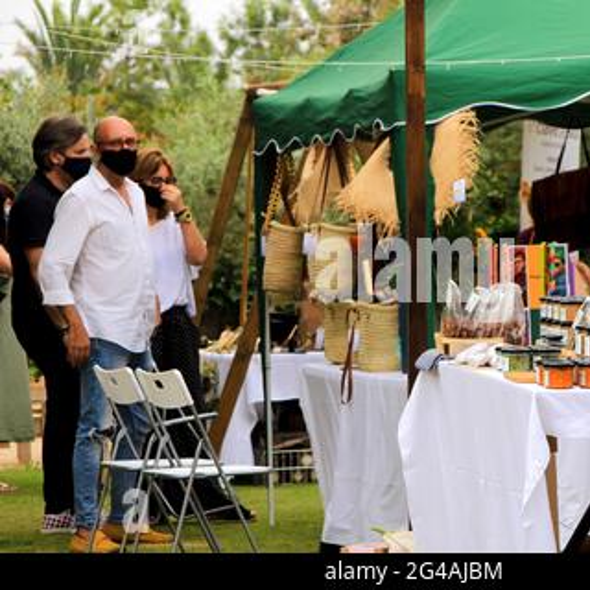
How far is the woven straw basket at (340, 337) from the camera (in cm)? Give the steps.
Endpoints: (340, 302), (335, 364)
True span ≈ 28.0 cm
Span in the image = √((340 − 335)² + (364 − 302)²) = 62 px
Focal length ≈ 3840 px
Distance = focal length × true span / span in the image = 3840 × 28.0 / 62 = 1734.2 cm
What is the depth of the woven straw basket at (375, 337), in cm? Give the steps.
Endpoints: (379, 303), (378, 372)
True span ≈ 29.6 cm
Span in the image = √((379 − 378)² + (372 − 303)²) = 69 px
Distance = focal length × true span / span in the image = 3840 × 29.6 / 69 = 1647.3 cm
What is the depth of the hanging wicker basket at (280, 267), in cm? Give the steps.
Endpoints: (285, 224), (281, 303)
True span ≈ 38.0 cm
Span in the image = √((285 − 281)² + (303 − 224)²) = 79 px
Distance = focal length × true span / span in the image = 3840 × 38.0 / 79 = 1847.1 cm
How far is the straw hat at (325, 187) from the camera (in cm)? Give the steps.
Endpoints: (338, 138), (311, 224)
True span ≈ 43.3 cm
Span in the image = √((338 − 311)² + (224 − 138)²) = 90 px
Distance = focal length × true span / span in the image = 3840 × 43.3 / 90 = 1847.5 cm
